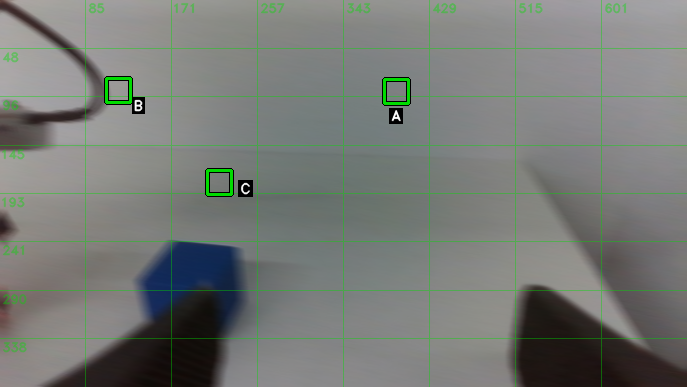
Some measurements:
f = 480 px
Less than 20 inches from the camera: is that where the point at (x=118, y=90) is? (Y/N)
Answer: N.
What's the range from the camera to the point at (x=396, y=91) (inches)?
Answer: 24.0 inches.
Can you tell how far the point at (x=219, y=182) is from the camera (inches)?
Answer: 22.6 inches.
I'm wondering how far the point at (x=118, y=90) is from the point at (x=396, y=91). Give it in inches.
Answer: 14.0 inches.
